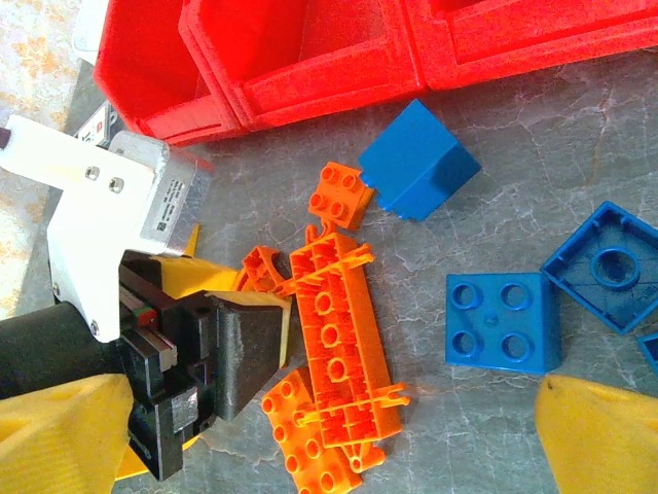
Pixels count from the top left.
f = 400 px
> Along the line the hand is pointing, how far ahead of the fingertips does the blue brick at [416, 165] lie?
About 9.9 cm
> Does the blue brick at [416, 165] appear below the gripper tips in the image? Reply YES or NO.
NO
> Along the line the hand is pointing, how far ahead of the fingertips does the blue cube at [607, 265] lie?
About 5.1 cm
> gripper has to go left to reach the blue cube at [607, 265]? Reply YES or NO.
NO
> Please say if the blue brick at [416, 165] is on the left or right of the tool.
Right
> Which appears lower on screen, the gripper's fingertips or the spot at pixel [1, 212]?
The gripper's fingertips
